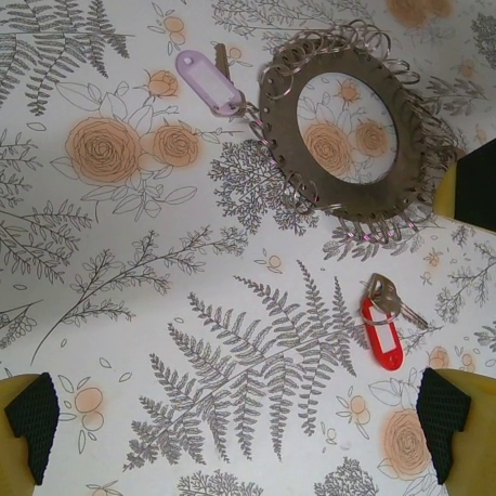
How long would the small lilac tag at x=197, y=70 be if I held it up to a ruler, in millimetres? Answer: Probably 52 millimetres.
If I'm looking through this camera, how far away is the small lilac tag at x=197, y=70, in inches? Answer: It's about 10.4 inches away.
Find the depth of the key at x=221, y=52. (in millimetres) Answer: It's about 275 millimetres away.
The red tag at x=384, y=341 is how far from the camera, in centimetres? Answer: The red tag at x=384, y=341 sits about 26.8 centimetres away.
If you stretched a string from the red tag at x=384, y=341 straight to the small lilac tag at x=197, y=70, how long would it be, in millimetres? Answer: Roughly 208 millimetres in a straight line.
